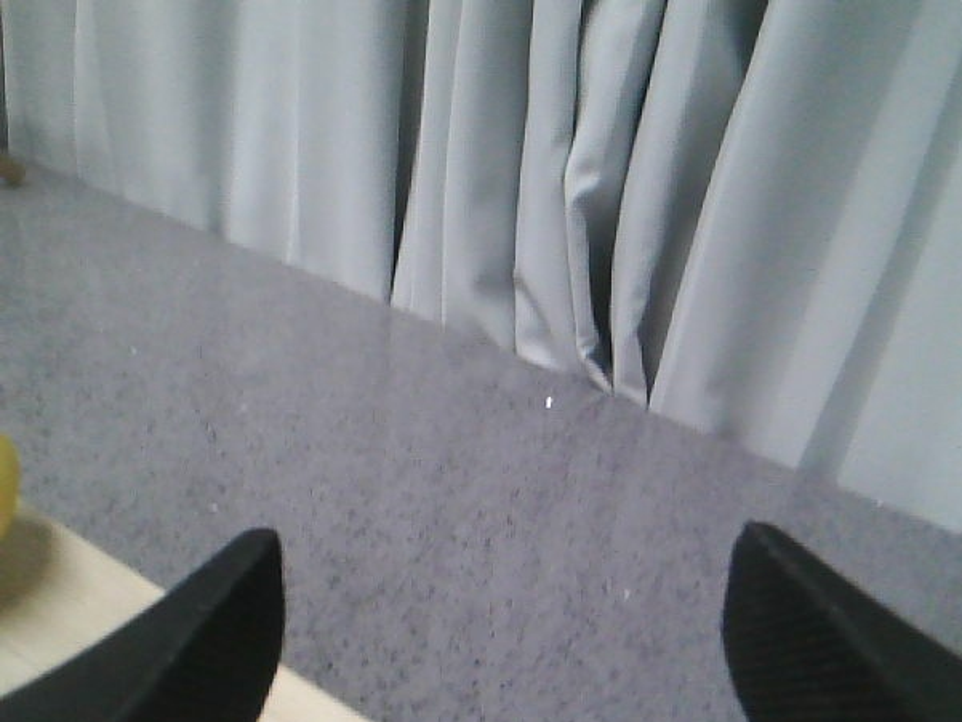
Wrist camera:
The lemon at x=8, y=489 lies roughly 23.2 centimeters from the fingertips.
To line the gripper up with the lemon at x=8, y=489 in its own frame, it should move 17.2 centimeters to the left and 6.3 centimeters down.
